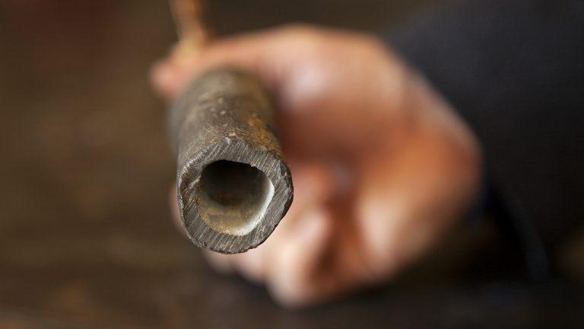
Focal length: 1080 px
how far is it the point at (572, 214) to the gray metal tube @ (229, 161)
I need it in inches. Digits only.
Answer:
7.8
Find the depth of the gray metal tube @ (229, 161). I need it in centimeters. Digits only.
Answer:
31.9
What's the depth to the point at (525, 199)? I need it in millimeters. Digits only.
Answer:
452
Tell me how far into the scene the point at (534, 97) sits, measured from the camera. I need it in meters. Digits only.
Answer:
0.453
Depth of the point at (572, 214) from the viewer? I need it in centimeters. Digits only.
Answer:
46.0
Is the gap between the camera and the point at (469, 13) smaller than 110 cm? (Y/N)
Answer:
Y
